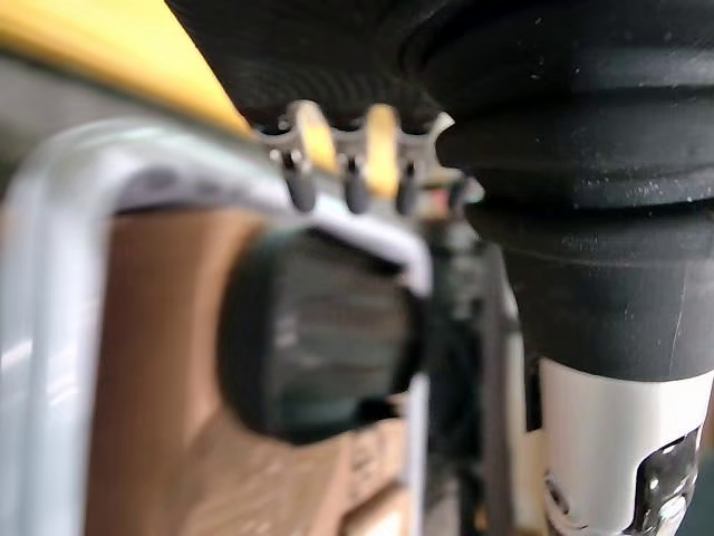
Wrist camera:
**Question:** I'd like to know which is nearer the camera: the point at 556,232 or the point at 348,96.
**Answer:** The point at 556,232

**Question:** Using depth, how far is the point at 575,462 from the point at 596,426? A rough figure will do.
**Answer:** Around 1cm

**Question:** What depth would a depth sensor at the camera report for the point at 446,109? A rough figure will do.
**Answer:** Around 7cm

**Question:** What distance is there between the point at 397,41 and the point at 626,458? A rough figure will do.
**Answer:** Around 9cm

